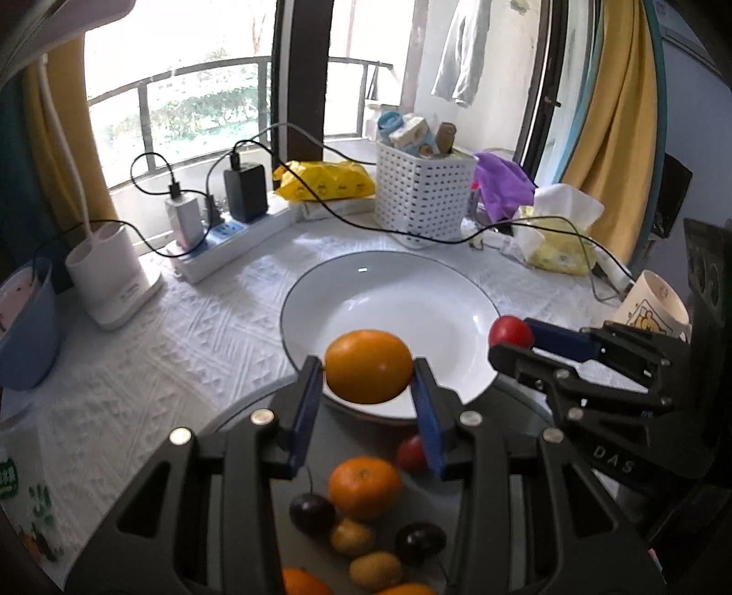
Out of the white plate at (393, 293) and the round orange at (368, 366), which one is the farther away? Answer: the white plate
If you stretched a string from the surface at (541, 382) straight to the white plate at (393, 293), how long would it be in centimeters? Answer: 17.3 cm
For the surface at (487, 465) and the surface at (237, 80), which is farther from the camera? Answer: the surface at (237, 80)
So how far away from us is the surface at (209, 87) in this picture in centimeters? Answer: 115.1 cm
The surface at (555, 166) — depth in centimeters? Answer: 96.3 cm
